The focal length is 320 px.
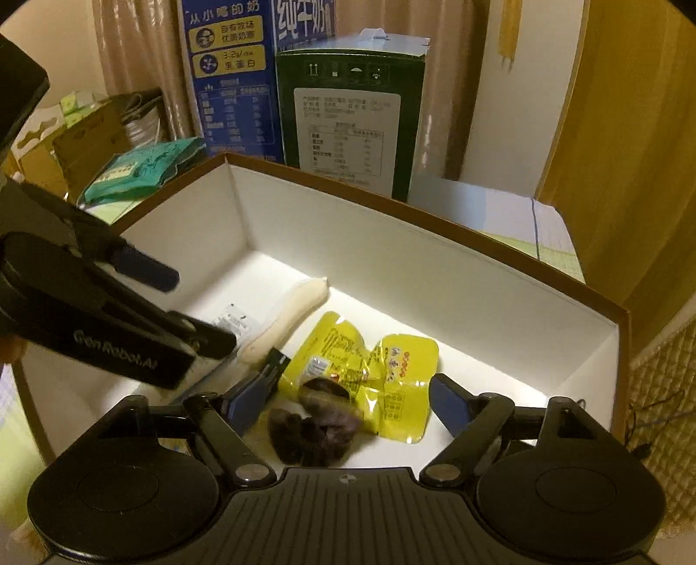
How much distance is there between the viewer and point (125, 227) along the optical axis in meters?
0.204

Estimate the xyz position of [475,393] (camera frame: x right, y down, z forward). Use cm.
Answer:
(10.1, 7.3, 23.4)

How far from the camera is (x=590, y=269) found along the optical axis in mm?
470

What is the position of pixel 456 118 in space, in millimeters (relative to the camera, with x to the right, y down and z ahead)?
(406, -677, 1026)

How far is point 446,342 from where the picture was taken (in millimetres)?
260

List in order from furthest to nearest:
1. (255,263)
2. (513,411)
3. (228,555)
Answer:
(255,263), (513,411), (228,555)

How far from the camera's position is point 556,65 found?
305mm

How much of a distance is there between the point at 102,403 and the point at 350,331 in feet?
0.769

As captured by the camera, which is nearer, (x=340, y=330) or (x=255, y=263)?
(x=340, y=330)

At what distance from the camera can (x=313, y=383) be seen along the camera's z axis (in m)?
0.195

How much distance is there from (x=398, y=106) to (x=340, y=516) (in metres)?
0.268

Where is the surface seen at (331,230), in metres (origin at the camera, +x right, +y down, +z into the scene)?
(-0.012, -0.054, 0.248)

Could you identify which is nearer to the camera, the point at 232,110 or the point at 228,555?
the point at 228,555

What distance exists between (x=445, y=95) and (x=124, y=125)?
1.262 m

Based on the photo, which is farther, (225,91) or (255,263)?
(255,263)

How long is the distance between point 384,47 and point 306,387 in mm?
282

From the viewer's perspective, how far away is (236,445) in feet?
0.221

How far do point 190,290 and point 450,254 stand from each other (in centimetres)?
24.1

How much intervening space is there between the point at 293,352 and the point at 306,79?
0.756 ft

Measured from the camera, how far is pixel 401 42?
0.271 meters

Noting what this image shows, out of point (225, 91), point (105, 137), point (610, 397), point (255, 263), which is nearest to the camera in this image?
point (610, 397)

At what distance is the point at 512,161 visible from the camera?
540 millimetres

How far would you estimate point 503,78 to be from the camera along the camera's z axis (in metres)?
0.585
